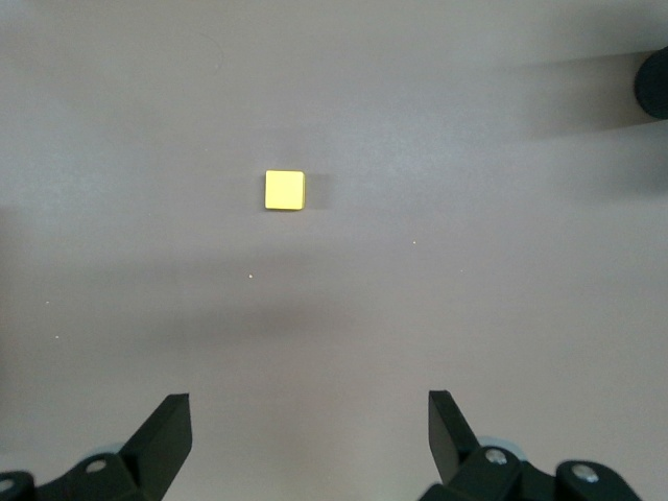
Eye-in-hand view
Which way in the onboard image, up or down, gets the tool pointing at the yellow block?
up

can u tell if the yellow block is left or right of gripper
left

